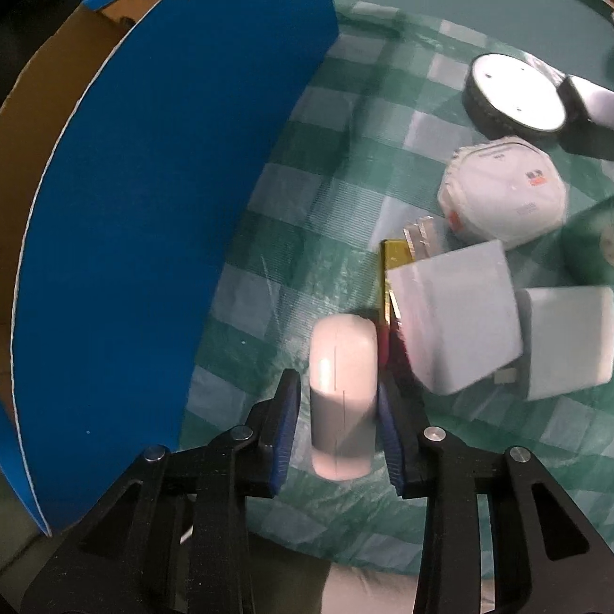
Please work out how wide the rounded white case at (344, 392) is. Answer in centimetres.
That'd be about 2.4 cm.
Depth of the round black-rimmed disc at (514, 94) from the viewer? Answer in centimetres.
It's 10.0 cm away.
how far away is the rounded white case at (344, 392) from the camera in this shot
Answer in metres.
Estimated at 0.098 m.
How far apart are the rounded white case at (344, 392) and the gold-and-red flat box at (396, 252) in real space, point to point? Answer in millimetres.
Approximately 58 mm.
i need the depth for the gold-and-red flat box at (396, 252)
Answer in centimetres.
That's 11.5 cm.
